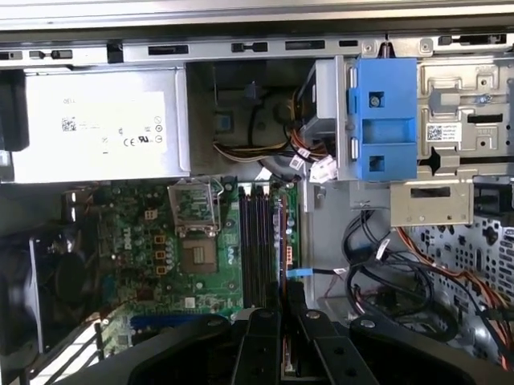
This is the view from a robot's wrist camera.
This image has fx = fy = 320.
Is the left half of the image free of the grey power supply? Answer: no
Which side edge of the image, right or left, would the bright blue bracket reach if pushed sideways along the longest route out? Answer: left
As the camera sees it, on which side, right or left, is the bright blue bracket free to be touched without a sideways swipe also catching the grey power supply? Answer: right
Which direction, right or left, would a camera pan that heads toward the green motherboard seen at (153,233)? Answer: left
